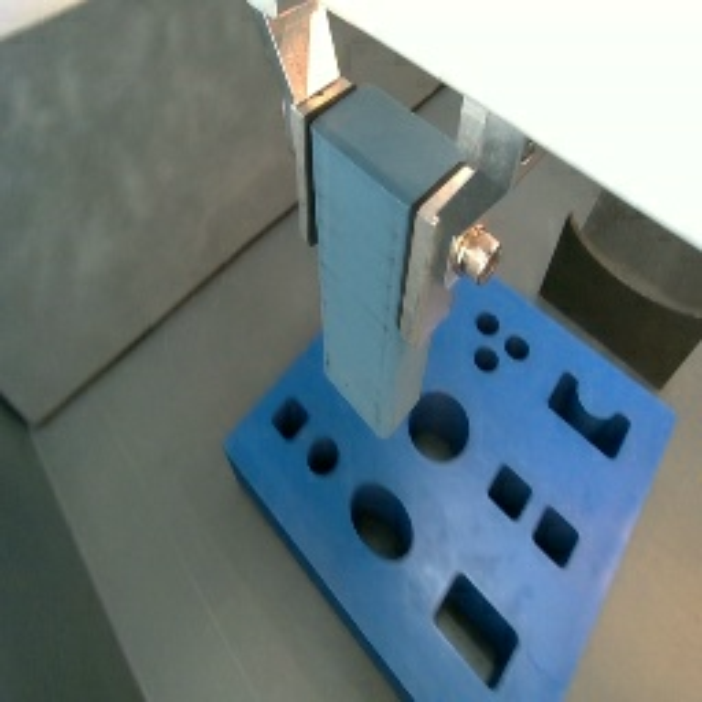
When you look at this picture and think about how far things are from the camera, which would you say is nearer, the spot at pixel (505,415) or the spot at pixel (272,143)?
the spot at pixel (505,415)
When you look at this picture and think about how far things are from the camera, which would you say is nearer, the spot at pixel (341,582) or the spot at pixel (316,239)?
the spot at pixel (316,239)
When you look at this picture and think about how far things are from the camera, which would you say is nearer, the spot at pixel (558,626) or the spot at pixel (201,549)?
the spot at pixel (558,626)
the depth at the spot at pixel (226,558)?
31 cm
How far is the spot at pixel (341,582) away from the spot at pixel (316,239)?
16 cm
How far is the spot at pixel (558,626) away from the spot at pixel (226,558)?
22 cm
